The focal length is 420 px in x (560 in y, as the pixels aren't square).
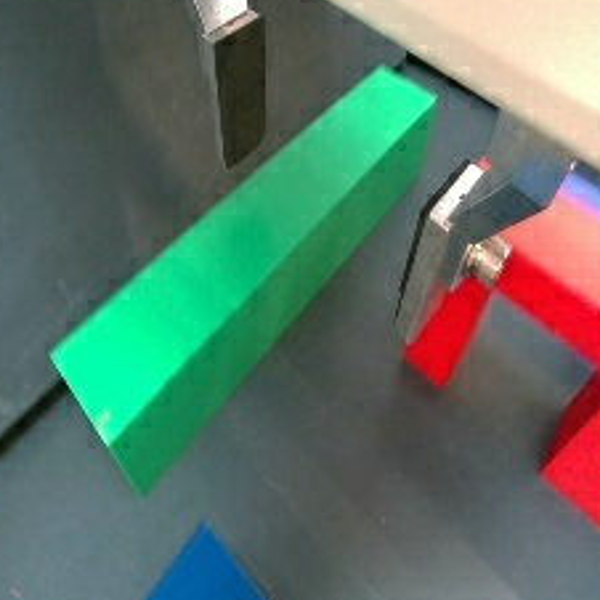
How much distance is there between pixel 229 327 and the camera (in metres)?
0.153

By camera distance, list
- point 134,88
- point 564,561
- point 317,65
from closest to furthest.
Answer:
point 564,561 → point 134,88 → point 317,65

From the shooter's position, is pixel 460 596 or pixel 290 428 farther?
pixel 290 428

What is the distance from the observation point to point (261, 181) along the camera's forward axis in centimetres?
18.4

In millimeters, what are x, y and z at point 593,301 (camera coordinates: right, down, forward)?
(82, 0, 117)

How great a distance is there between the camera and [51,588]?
0.138 m

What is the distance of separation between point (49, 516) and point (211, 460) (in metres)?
0.060

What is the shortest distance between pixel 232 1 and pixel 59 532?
151mm

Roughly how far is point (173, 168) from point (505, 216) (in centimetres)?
14.8

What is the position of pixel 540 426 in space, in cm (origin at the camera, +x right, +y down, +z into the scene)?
(9.9, 3.9, 17.2)

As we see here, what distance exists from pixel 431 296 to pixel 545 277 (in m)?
0.033

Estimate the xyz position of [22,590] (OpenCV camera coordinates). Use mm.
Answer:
(-94, 74, 138)

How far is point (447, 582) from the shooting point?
0.469 ft

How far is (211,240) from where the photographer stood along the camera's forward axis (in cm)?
16.7

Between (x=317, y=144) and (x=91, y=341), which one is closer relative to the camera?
(x=91, y=341)

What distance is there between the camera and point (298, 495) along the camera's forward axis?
0.156 m

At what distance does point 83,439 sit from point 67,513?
2.2 centimetres

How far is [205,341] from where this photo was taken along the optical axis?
0.475ft

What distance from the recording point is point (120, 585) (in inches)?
5.49

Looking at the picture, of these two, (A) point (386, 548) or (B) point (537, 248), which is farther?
(A) point (386, 548)

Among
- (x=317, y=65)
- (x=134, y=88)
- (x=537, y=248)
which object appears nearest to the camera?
(x=537, y=248)

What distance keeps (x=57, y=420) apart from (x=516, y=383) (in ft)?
0.639

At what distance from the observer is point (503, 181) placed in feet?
0.321
